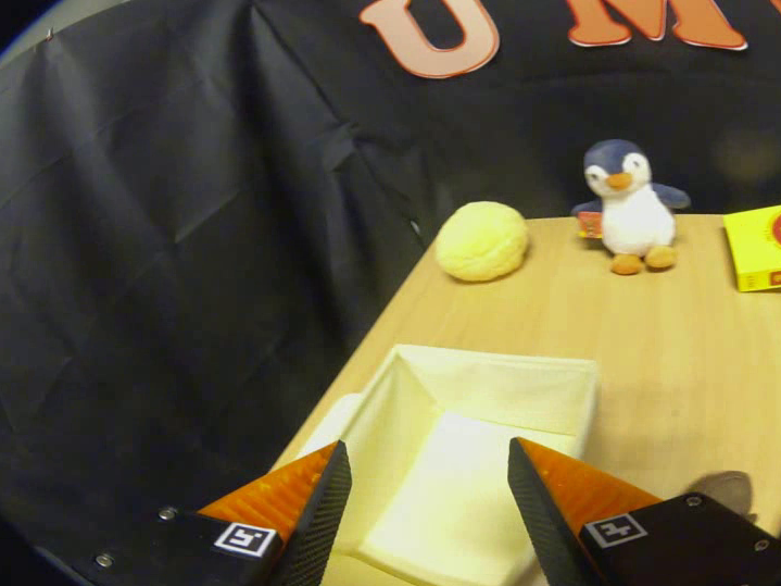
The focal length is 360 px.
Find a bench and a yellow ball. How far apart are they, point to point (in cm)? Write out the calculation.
Bench: at (693, 375), depth ≈ 32.4 cm
Yellow ball: at (482, 241), depth ≈ 57.0 cm
Offset in the image plane ≈ 30.7 cm
Depth offset = 57.0 - 32.4 = 24.6 cm
Total distance = sqrt(offset in the image plane^2 + depth offset^2) = sqrt(30.7^2 + 24.6^2) = 39.3 cm
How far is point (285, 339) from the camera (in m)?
0.919
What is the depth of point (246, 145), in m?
0.795
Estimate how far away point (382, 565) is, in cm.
28.1
